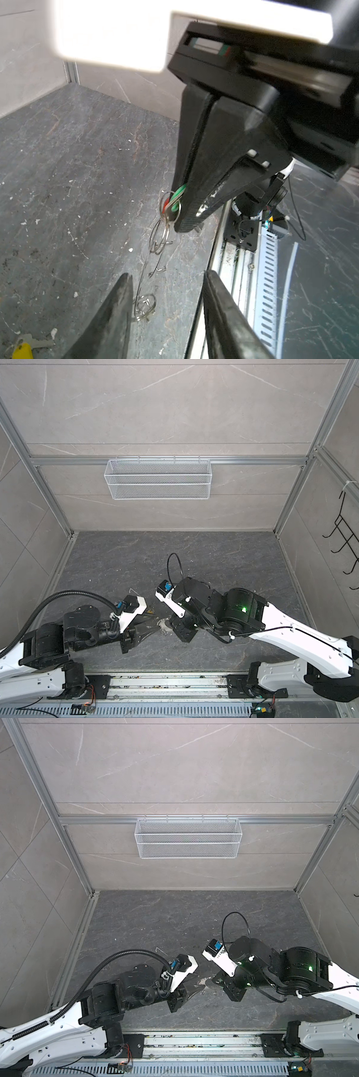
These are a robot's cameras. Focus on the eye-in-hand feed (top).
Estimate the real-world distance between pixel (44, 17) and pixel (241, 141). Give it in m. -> 0.877 metres.
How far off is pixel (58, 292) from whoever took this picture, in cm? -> 33.7 centimetres.
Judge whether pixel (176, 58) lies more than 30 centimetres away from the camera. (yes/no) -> No.
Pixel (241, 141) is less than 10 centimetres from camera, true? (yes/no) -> Yes.
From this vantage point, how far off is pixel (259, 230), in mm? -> 483 millimetres.
